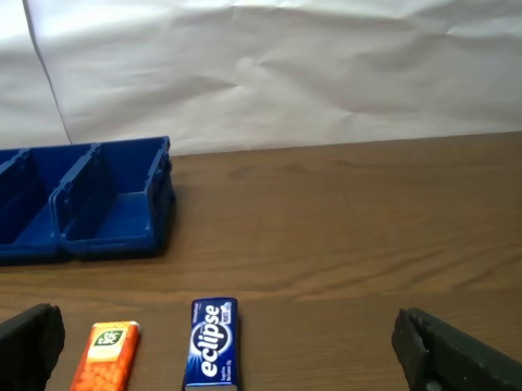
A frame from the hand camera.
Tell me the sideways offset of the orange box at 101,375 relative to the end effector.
Left 95 millimeters.
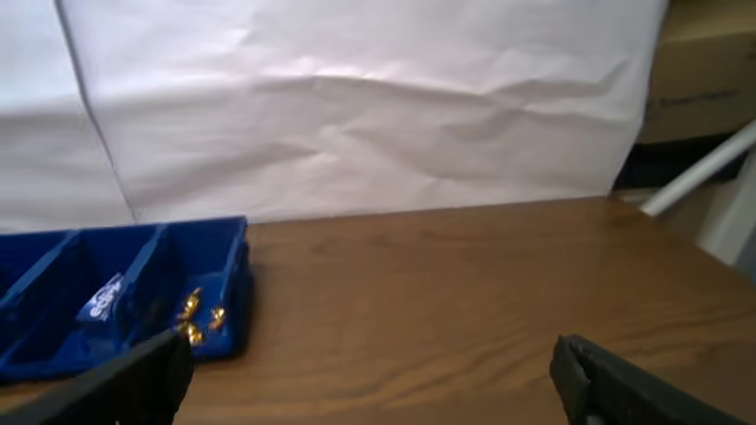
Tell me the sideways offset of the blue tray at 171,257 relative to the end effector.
Left 247 millimeters.
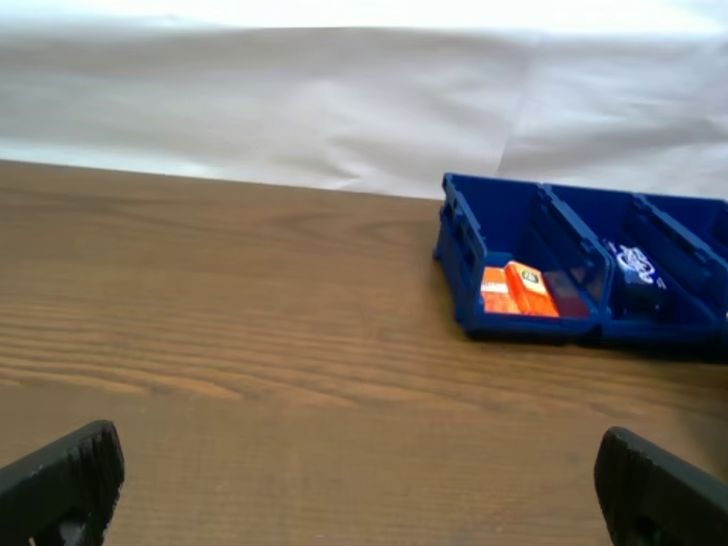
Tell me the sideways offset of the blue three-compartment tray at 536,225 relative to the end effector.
Right 152 millimeters.
